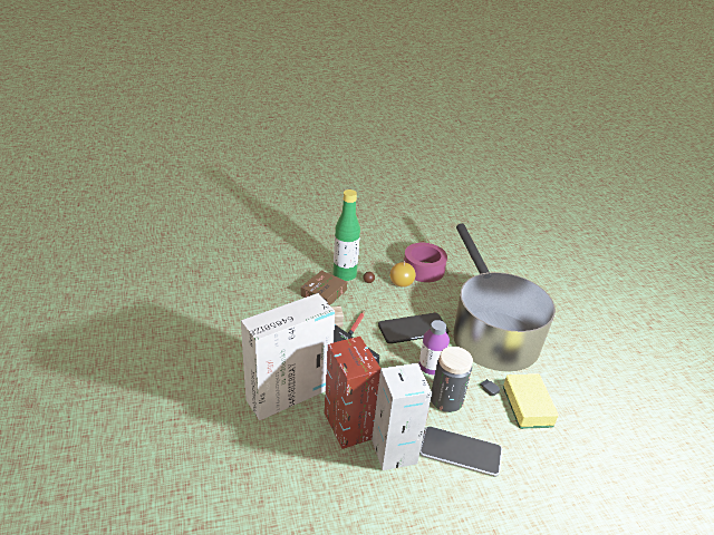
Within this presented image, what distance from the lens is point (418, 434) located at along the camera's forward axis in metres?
1.00

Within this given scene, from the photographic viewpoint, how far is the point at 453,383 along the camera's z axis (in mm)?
1105

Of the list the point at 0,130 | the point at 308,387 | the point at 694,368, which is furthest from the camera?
the point at 0,130

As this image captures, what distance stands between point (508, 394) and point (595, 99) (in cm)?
195.5

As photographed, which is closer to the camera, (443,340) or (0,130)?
(443,340)

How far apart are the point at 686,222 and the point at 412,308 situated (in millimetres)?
1000

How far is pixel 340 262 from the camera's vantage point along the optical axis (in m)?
1.45

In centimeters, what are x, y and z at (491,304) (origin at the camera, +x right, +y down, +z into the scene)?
(31.4, 8.7, 139.7)

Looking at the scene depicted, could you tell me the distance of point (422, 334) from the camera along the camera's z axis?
132.1cm

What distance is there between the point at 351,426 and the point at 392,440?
3.28 inches

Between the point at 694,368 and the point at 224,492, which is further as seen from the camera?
the point at 694,368

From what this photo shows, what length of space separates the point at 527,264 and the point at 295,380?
772mm

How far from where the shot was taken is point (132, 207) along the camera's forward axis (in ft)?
5.54

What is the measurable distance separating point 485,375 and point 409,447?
0.30m

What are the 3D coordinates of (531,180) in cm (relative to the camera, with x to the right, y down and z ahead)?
(58.2, -29.2, 199.2)

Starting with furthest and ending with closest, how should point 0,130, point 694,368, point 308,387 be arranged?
point 0,130 → point 694,368 → point 308,387

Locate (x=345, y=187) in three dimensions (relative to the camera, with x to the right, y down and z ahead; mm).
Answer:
(-37, -249, 1865)

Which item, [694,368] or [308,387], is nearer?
[308,387]

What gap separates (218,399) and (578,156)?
63.75 inches

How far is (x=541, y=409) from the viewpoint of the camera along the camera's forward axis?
3.708 feet

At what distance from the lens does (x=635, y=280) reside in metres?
1.56

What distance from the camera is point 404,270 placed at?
143.6cm

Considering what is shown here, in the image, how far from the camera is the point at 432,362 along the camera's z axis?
1.22 m
